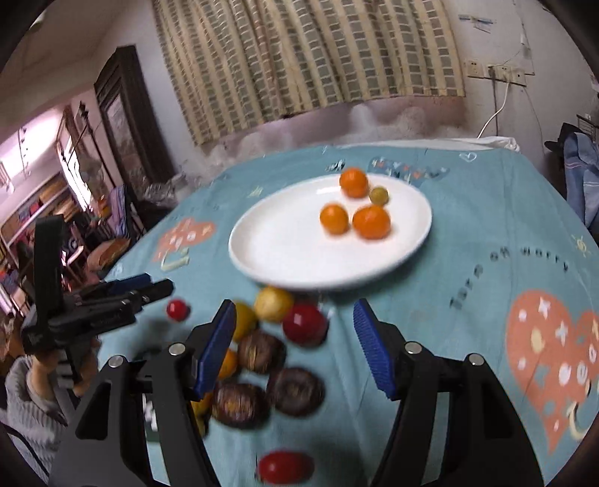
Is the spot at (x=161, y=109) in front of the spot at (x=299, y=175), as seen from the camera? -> no
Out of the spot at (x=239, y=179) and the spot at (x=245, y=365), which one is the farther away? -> spot at (x=239, y=179)
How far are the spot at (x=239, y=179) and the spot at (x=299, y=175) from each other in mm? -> 200
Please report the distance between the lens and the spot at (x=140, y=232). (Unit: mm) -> 1894
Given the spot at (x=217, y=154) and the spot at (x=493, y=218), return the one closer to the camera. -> spot at (x=493, y=218)
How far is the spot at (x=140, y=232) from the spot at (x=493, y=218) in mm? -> 2455
